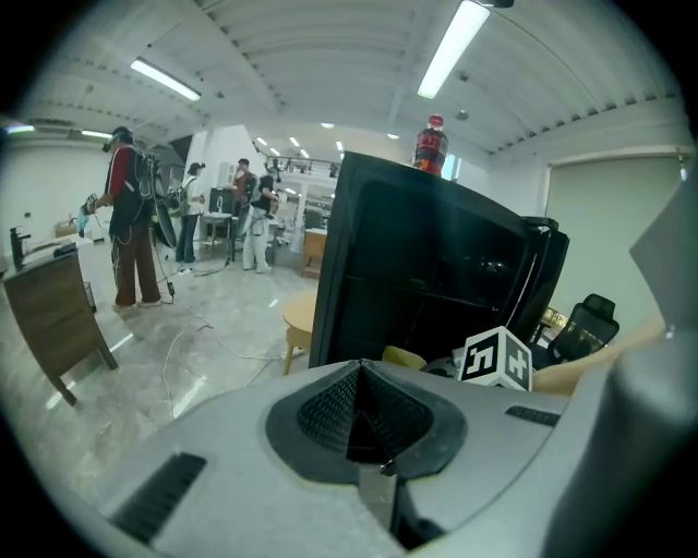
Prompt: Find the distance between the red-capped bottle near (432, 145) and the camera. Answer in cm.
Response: 22.6

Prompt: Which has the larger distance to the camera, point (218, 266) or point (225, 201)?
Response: point (225, 201)

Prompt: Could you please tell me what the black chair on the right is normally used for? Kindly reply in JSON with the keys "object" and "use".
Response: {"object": "black chair", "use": "sitting on"}

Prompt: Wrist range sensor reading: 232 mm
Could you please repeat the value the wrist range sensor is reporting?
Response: 232 mm

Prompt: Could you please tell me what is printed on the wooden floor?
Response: The floor isn't wooden; it's shiny grey tile or stone.

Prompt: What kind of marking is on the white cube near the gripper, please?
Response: Black and white square marker patterns

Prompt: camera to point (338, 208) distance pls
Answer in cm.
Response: 21.5

